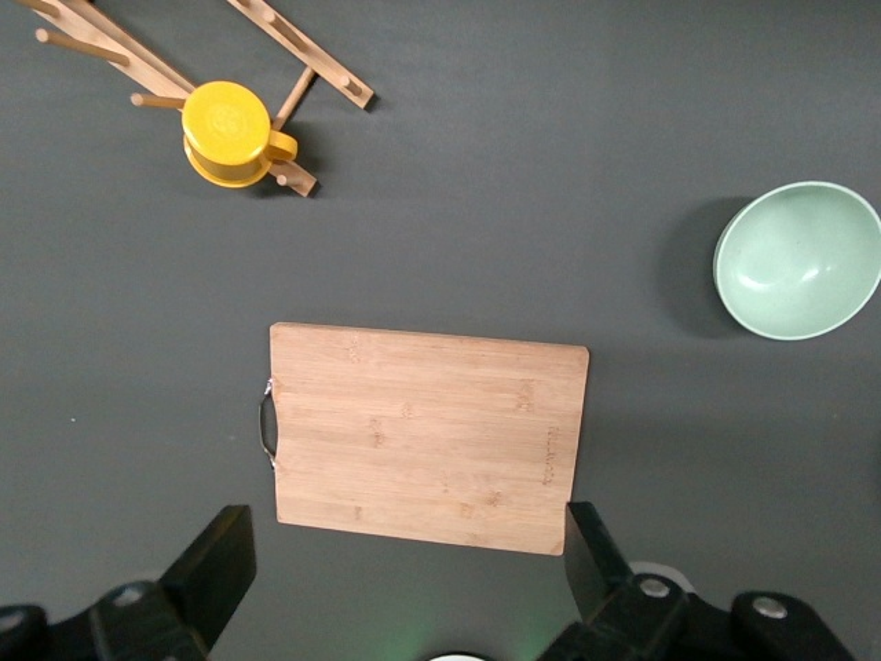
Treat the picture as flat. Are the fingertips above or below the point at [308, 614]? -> The fingertips appear above the point at [308, 614] in the picture.
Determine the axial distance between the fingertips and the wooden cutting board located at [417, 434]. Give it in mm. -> Still 402 mm.
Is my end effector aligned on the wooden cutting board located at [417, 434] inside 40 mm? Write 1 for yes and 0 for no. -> 0
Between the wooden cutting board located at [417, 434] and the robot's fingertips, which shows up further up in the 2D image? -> The wooden cutting board located at [417, 434] is further up in the 2D image.
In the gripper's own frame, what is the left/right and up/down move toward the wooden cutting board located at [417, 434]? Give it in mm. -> You'd move 19 mm left and 78 mm down.
